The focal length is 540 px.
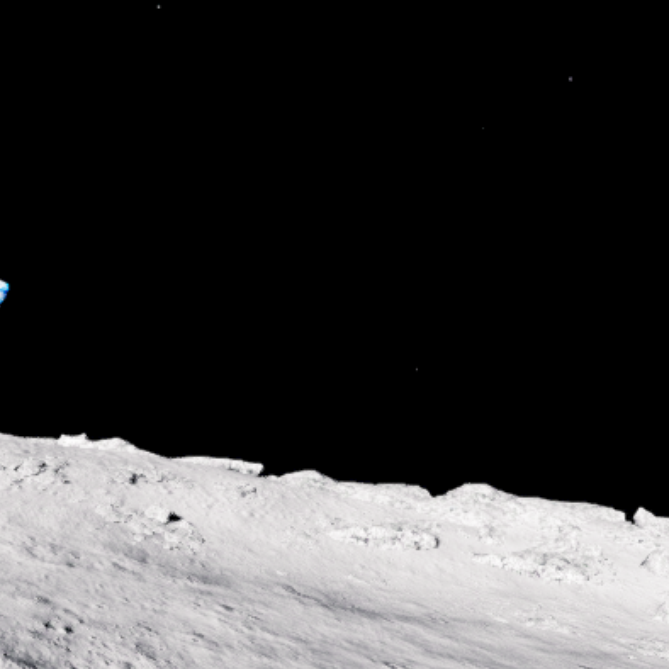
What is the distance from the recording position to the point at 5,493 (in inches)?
1868

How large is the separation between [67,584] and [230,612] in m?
9.52

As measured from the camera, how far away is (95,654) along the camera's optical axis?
2245 centimetres

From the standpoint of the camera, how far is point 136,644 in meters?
24.1

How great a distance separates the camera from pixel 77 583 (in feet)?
102

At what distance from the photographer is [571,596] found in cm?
4888

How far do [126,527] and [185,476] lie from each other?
1680cm

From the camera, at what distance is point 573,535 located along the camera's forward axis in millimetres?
59396

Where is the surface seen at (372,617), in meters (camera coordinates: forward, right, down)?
(37.04, 2.78, 20.74)

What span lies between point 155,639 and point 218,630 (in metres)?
3.69

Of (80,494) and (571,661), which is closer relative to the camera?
(571,661)

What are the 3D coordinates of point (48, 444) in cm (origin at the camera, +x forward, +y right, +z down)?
(7300, -3859, 1556)

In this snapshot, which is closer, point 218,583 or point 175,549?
point 218,583

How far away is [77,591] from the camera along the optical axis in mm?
29561

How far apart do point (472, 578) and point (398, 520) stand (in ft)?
46.9

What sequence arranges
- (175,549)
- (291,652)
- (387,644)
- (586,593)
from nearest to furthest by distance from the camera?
(291,652)
(387,644)
(175,549)
(586,593)

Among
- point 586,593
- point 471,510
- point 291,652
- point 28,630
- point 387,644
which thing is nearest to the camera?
point 28,630

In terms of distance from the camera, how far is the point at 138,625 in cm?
2631

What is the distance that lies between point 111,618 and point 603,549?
55658 millimetres

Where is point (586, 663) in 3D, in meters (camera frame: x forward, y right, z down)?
(34.21, 17.21, 22.64)

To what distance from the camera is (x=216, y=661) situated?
23.7 m

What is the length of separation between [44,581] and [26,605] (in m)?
4.35

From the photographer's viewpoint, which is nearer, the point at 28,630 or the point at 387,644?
the point at 28,630
